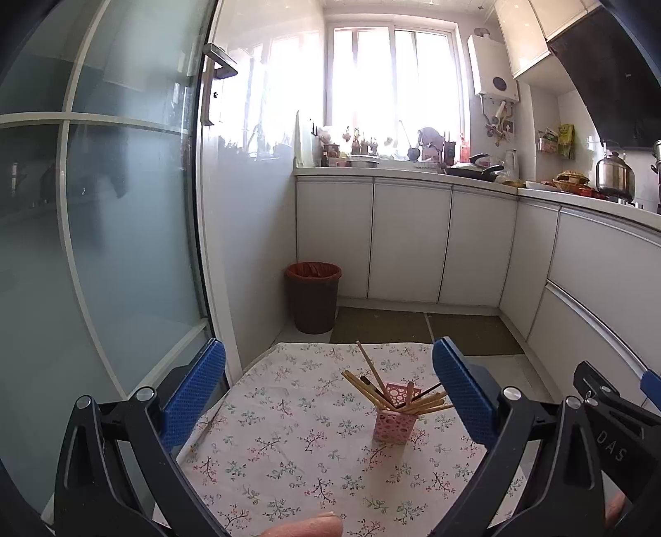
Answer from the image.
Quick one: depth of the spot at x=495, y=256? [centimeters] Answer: ~119.3 centimeters
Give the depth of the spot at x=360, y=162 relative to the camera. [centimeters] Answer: ~157.9 centimeters
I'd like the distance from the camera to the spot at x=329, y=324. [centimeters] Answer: ~126.5 centimeters
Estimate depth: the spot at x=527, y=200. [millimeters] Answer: ~964 millimeters
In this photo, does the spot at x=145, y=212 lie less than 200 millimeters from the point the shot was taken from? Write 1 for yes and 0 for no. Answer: 0
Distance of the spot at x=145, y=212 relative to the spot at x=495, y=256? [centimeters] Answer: ~148.2 centimeters
